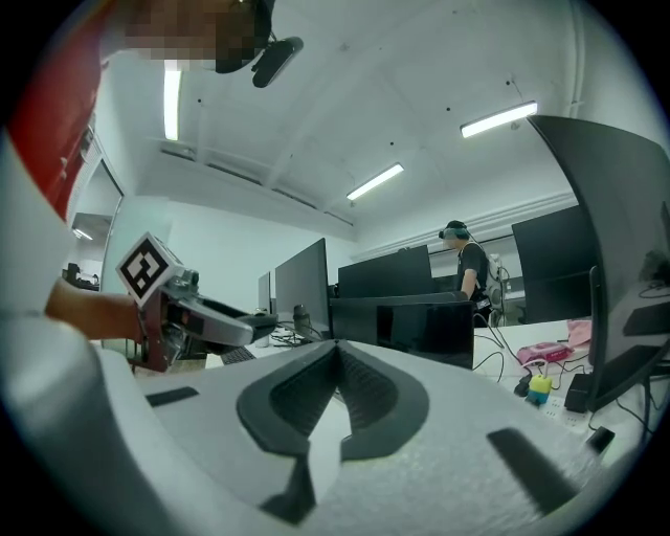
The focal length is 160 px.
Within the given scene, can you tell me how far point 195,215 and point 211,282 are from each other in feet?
4.270

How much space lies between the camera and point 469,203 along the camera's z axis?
91.18 inches

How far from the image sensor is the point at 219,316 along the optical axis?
0.462 ft

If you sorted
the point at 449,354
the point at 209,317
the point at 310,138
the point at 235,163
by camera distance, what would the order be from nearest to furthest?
the point at 209,317
the point at 449,354
the point at 310,138
the point at 235,163

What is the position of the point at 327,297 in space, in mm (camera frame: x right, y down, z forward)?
(-29, 109, 495)

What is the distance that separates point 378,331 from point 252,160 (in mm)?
2960

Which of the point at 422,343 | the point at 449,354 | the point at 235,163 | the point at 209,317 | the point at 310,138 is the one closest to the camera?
the point at 209,317

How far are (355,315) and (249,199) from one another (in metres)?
3.512

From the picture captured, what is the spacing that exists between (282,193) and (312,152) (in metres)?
1.349

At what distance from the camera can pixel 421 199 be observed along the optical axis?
3163 millimetres

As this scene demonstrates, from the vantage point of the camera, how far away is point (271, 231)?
326.4 centimetres

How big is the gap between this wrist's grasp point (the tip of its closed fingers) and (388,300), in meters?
0.506

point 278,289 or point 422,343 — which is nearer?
point 422,343

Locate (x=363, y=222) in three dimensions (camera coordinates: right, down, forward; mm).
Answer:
(840, -1258, 4681)

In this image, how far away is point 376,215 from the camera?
4.266 m

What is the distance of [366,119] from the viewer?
6.331 feet

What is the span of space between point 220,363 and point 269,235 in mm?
3079

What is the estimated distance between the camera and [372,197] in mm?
3941

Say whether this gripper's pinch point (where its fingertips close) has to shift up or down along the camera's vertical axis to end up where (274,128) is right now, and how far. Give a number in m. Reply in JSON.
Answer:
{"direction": "up", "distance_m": 2.303}

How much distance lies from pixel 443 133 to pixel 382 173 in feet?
4.126

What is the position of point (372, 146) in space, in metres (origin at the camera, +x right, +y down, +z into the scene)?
(0.647, -2.119, 2.421)

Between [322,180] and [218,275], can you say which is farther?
[322,180]

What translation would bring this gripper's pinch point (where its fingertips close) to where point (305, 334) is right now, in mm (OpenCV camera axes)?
(-121, 241, 509)

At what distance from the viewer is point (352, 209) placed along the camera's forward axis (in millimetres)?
4578

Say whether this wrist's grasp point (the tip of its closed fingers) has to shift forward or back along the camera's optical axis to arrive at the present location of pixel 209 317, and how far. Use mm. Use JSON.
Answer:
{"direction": "forward", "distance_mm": 25}

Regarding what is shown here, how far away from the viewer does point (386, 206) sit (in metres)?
3.957

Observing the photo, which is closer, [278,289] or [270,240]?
[278,289]
